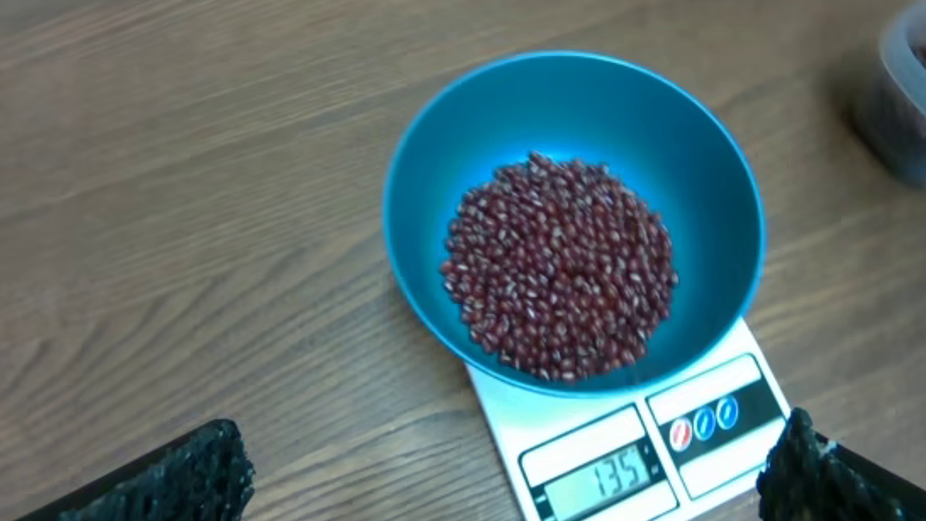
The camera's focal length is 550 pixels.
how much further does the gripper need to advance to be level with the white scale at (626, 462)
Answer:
13.5 centimetres.
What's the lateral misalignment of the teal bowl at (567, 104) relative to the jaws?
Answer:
Right 2.7 centimetres.
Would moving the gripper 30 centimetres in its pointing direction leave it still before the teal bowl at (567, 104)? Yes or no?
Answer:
No.
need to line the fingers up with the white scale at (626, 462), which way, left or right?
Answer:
Right.
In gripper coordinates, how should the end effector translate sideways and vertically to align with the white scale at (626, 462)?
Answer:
Right 5.6 centimetres / down 14.5 centimetres.
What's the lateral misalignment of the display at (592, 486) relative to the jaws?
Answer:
Right 3.8 centimetres.
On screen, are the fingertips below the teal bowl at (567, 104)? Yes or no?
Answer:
Yes.
